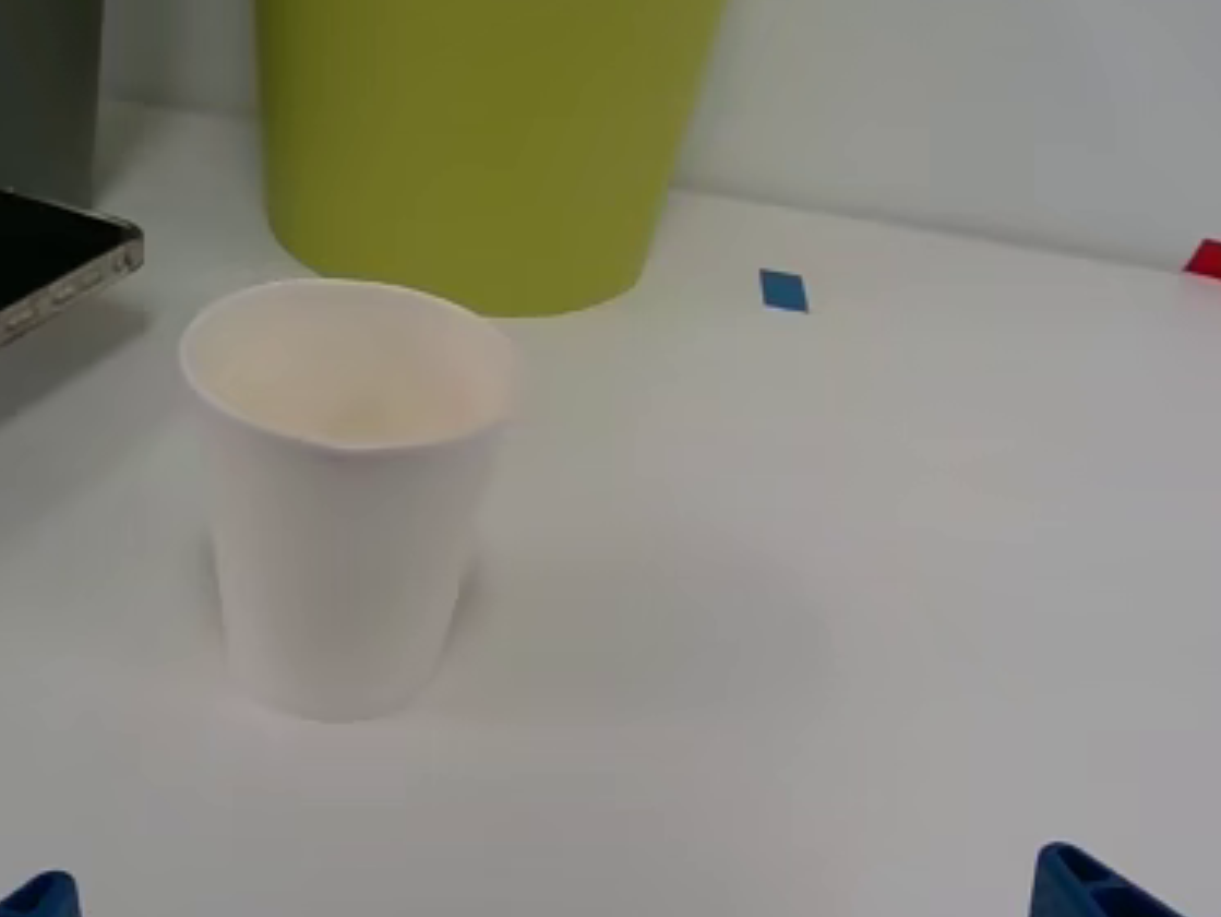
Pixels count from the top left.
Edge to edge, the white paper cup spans 56 mm.
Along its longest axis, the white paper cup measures 101 mm.
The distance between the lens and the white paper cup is 247 mm.
